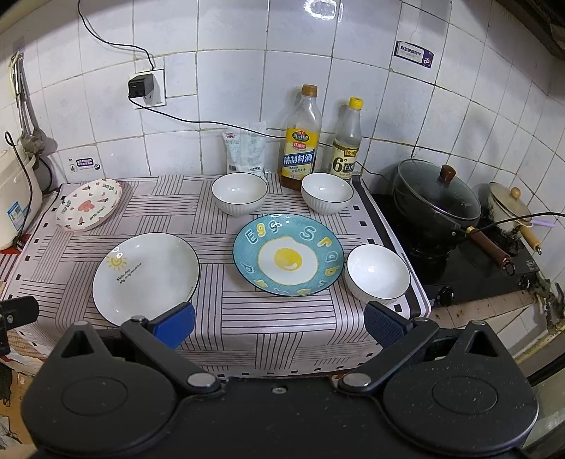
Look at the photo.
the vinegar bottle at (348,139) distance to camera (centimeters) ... 56.6
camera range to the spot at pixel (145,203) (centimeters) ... 57.2
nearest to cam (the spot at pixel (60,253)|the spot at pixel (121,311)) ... spot at pixel (121,311)
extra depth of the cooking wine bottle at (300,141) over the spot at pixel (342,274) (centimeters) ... 8.5
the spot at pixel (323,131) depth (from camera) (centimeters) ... 63.2
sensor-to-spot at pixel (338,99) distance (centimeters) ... 56.7
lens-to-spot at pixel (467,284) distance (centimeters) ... 60.6
